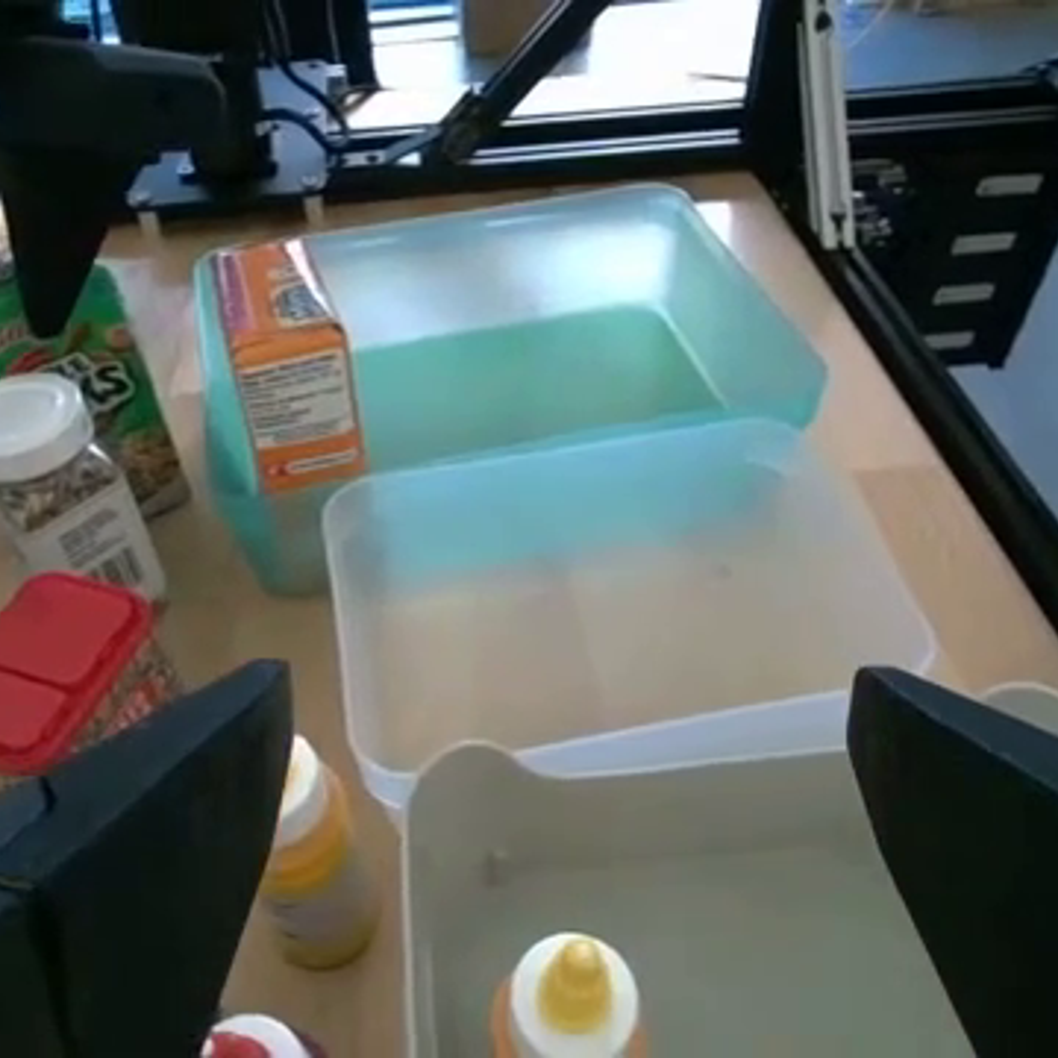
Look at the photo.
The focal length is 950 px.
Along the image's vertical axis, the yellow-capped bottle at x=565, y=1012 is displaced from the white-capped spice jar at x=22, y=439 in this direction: down.
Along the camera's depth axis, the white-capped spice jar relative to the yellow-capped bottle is farther.
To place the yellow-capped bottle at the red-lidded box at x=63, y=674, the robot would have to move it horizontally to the left in the image.
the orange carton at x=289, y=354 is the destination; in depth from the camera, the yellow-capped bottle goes farther
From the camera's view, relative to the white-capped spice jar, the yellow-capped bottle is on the right.
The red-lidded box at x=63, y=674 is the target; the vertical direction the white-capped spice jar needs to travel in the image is down.
